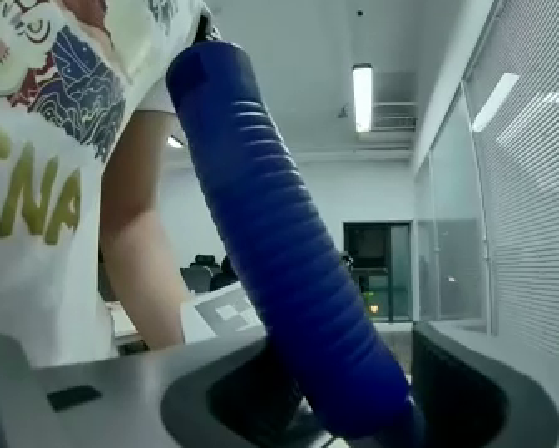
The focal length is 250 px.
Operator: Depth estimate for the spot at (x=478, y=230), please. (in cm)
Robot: 131.6 centimetres
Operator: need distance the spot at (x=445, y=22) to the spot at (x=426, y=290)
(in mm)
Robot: 3355 millimetres
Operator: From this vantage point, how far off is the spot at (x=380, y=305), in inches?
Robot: 165.5 inches
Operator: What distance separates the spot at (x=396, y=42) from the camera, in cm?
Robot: 231.5 centimetres
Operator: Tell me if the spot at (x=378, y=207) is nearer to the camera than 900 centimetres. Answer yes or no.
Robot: yes
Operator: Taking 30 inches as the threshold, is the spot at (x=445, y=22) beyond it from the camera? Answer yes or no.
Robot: yes
